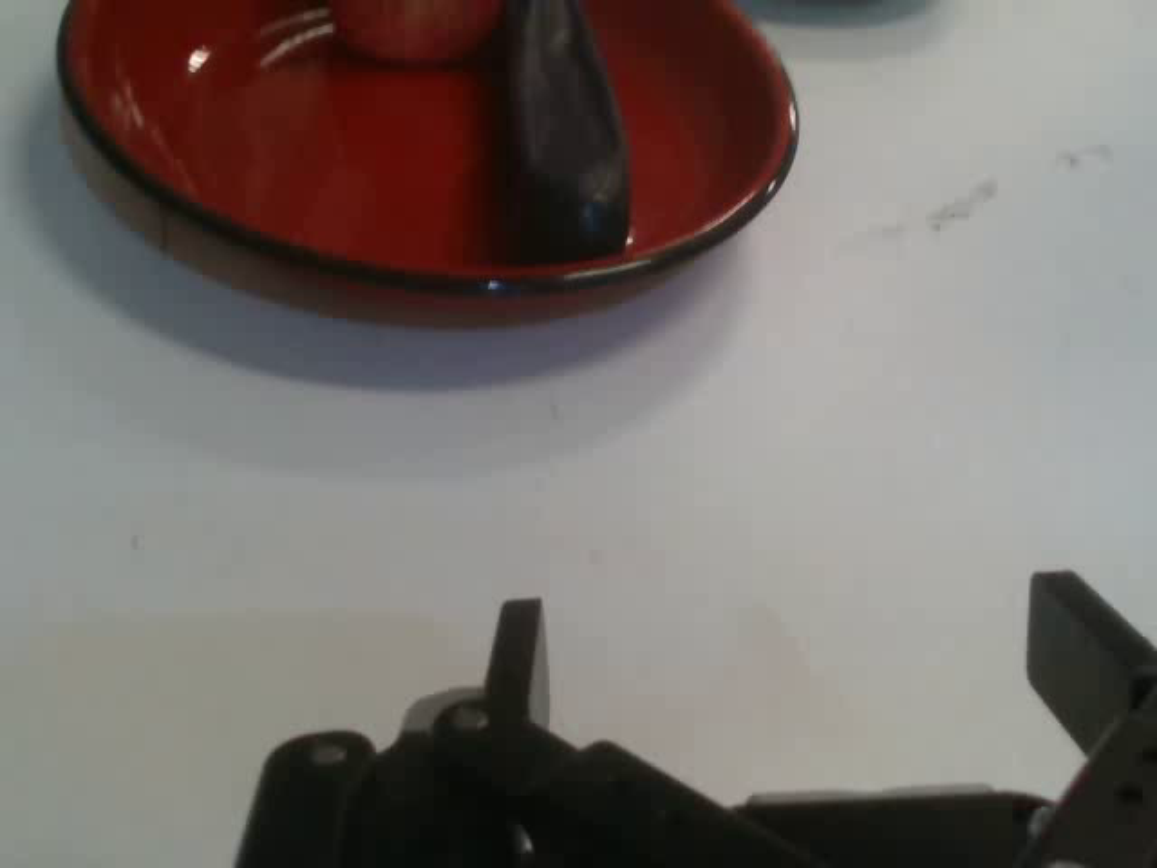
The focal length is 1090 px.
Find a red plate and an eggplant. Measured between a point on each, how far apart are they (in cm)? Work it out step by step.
Red plate: at (355, 170), depth ~ 37.2 cm
Eggplant: at (572, 154), depth ~ 34.3 cm
Difference across the image ~ 7.4 cm
Depth difference = 37.2 - 34.3 = 2.9 cm
Straight-line distance = sqrt(difference across the image**2 + depth difference**2) = sqrt(7.4**2 + 2.9**2) = 7.9 cm
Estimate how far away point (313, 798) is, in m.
0.11
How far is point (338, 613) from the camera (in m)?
0.26
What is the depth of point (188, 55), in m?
0.39
